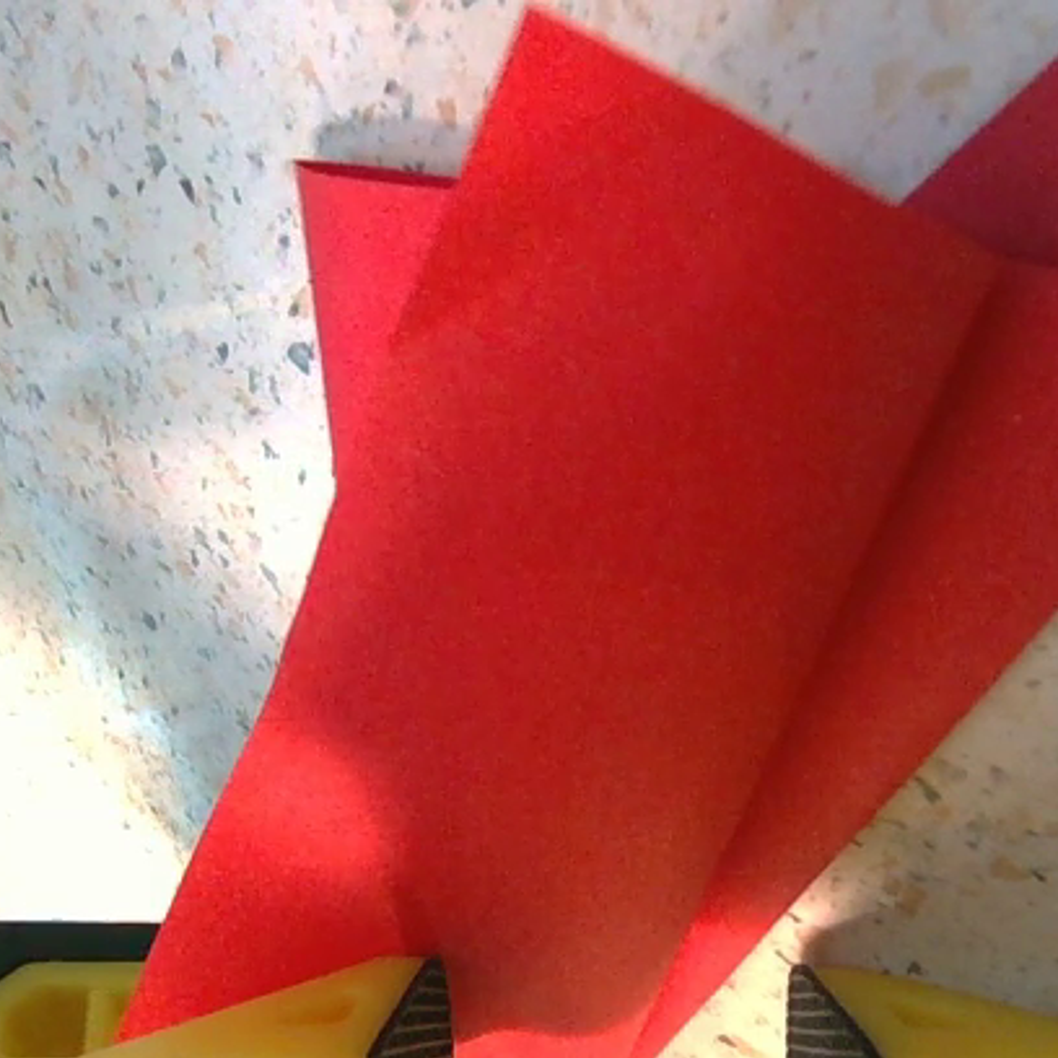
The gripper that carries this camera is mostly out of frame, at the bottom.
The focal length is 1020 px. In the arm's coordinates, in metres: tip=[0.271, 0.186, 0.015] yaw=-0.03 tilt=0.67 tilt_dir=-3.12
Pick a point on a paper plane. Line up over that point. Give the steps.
Paper plane: pixel (659, 571)
Where the gripper would land: (625, 1009)
Error right in the image ≈ 0.005 m
Error up in the image ≈ 0.046 m
Image right, in the arm's axes = (cos(yaw), sin(yaw)) = (cos(-0.03), sin(-0.03)) = (1.000, -0.030)
Image up, in the arm's axes = (-sin(yaw), cos(yaw)) = (0.030, 1.000)
Move = error right × image right + error up × image up = 0.005 × (1.000, -0.030) + 0.046 × (0.030, 1.000) = (0.006, 0.046) m
Goal = tip + move = (0.271, 0.186) + (0.006, 0.046) = (0.277, 0.232) m
Length of the move = √(0.006² + 0.046²) = 0.046 m
Lined up before the move (within 0.02 m)? 0.046 ≥ 0.02, so no
